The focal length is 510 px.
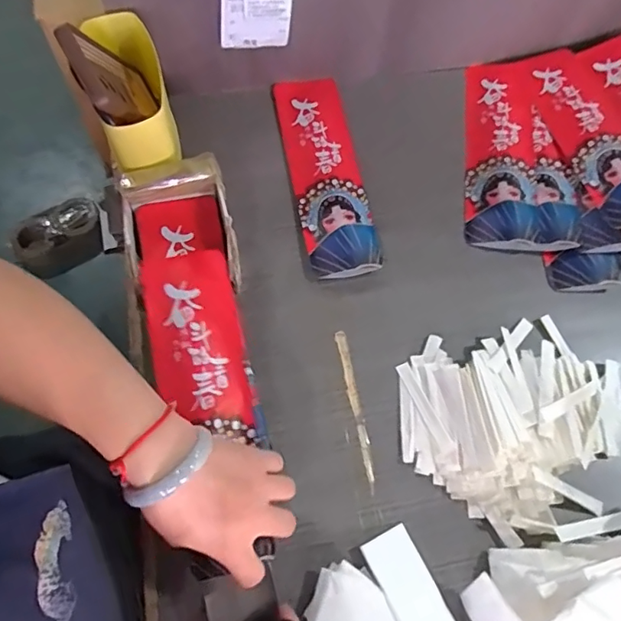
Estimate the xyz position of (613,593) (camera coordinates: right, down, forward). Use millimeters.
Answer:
(218, 202, 387)

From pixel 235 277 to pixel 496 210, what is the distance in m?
0.30

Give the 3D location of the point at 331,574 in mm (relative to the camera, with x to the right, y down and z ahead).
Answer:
(17, 217, 437)

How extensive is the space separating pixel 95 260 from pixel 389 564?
1.04 m

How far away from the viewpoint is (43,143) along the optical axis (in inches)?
55.44

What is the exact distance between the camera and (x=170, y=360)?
1.504 ft

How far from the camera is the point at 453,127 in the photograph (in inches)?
24.46

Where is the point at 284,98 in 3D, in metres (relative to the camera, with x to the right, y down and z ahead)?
(-0.033, -0.266, 0.628)

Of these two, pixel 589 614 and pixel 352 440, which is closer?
pixel 589 614

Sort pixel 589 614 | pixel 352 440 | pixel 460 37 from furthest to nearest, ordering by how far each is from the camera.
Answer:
1. pixel 460 37
2. pixel 352 440
3. pixel 589 614

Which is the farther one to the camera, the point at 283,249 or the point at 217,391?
the point at 283,249

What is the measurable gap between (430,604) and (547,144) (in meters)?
0.51

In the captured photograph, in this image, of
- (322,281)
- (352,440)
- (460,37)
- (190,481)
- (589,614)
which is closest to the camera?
(190,481)

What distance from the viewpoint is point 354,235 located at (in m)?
0.55

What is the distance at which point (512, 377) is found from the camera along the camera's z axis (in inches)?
19.23

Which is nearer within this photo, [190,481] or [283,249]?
[190,481]

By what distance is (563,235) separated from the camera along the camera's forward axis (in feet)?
1.84

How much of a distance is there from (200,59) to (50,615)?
54.6 centimetres

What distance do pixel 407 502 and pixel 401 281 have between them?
22.0 cm

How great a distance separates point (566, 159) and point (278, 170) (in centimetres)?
33.3

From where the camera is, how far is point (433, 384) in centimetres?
50.4

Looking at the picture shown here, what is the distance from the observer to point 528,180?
23.20 inches

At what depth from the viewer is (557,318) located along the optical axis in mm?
544
